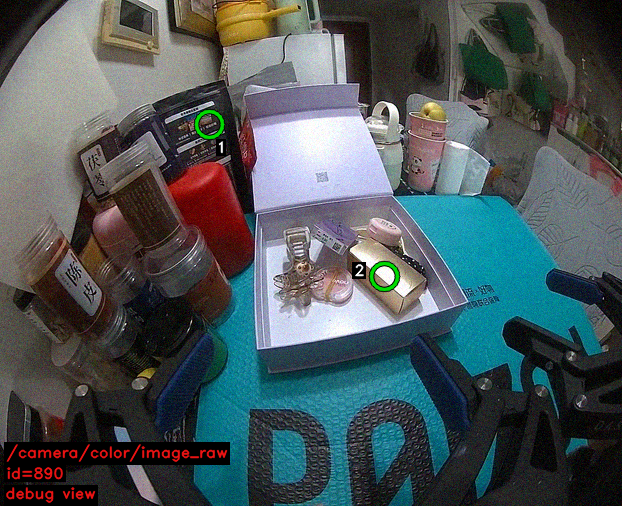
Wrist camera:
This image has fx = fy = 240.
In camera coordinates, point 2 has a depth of 0.268 meters.
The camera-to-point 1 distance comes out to 0.310 meters.
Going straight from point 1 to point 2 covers 0.345 meters.
